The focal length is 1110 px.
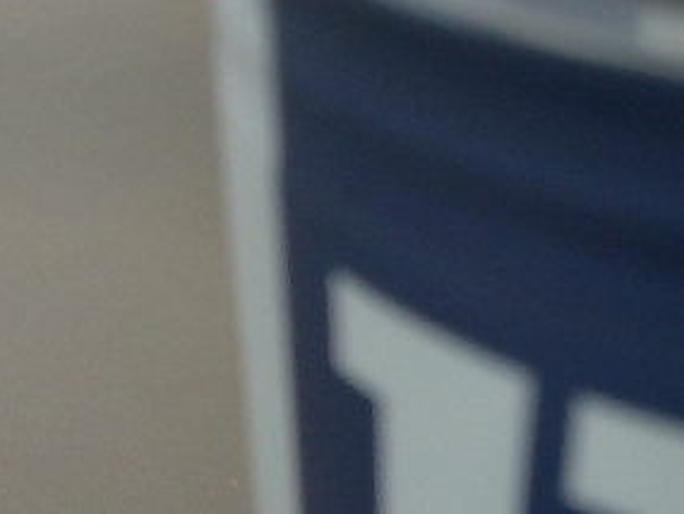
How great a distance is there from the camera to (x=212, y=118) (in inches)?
20.62

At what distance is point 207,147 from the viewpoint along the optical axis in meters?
0.497

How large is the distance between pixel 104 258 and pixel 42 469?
11.3 centimetres

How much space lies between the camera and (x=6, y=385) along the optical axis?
0.355 metres

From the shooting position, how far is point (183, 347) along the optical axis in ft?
1.222

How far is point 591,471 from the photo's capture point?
139 mm

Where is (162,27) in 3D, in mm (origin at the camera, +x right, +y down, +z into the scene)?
(-95, -123, 621)

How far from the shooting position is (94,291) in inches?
15.74

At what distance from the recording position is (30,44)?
0.593 m

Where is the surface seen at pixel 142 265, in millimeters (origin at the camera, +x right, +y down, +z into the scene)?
(-71, 3, 416)

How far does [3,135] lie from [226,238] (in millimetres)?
132

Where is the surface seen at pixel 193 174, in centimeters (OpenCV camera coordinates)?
(-6.1, -3.4, 47.7)

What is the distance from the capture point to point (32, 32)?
60.6 centimetres

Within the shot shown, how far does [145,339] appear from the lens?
376 millimetres
